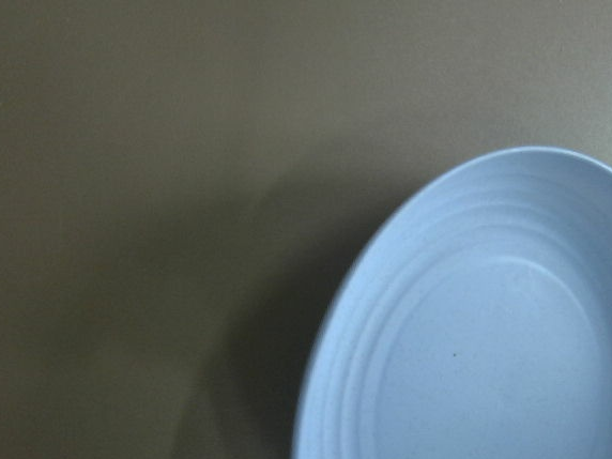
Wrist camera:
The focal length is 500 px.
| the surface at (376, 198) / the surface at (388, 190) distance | 0.3 in |
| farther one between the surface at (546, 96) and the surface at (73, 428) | the surface at (546, 96) |
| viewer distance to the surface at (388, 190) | 8.5 in |
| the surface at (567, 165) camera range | 8.1 in |
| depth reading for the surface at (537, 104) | 9.3 in |
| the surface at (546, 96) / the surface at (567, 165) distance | 1.9 in |
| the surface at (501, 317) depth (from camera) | 8.8 in |
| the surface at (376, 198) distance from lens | 8.4 in |
